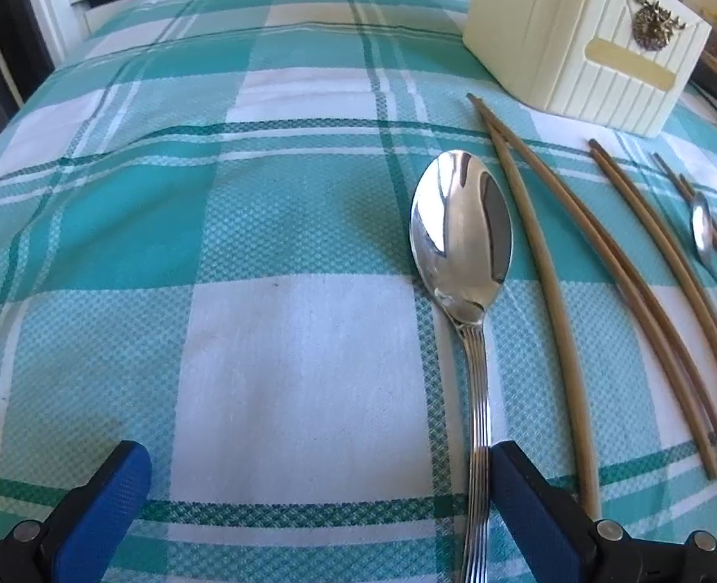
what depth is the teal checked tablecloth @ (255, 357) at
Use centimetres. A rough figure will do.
12
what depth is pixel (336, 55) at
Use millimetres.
239
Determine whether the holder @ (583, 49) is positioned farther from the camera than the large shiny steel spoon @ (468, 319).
yes
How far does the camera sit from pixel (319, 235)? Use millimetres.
147
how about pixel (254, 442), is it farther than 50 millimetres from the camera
yes
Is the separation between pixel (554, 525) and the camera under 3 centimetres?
no
